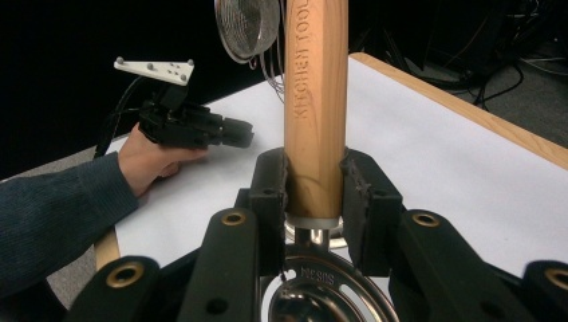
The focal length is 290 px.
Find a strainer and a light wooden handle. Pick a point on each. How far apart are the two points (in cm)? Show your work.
Strainer: pixel (245, 44), depth ~ 21.6 cm
Light wooden handle: pixel (316, 16), depth ~ 9.5 cm
Gap in the image plane ~ 5.5 cm
Depth gap = 21.6 - 9.5 = 12.1 cm
Distance = sqrt(gap in the image plane**2 + depth gap**2) = sqrt(5.5**2 + 12.1**2) = 13.3 cm
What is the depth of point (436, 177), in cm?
36.2
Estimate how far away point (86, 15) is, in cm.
99.1
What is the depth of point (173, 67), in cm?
33.0
